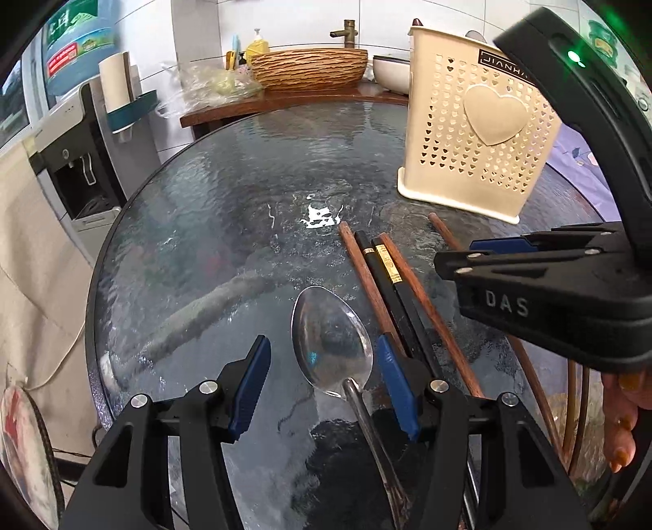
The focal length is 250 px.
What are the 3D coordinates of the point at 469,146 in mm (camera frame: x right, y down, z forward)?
(118, -105, 160)

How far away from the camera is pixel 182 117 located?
0.561 metres

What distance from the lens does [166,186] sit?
25.9 centimetres

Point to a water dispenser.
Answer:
[73,163]

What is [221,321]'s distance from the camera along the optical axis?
142mm

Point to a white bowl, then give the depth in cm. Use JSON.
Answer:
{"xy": [391, 73], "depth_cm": 54.2}

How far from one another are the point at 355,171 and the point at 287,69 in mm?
555

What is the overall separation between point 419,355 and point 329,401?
0.052m

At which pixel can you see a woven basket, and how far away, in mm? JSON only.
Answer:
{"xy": [309, 67], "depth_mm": 518}

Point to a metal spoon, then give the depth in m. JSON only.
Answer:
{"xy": [332, 347], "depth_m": 0.124}

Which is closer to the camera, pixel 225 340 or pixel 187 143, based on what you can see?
pixel 225 340

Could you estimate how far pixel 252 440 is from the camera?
99mm

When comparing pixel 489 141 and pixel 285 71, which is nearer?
pixel 489 141

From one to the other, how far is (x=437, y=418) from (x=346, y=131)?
392 mm

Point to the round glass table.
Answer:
[227,212]

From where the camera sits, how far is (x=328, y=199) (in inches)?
8.59

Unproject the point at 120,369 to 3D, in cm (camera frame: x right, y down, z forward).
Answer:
(-13.7, 6.3, 11.6)

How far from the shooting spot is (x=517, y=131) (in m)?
0.131

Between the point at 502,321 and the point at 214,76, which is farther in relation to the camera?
the point at 214,76

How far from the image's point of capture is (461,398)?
6.3 centimetres

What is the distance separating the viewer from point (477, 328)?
13.3cm

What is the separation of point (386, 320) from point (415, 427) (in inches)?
3.06

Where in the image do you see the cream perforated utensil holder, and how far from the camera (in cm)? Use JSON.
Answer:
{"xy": [477, 131], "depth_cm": 14.6}
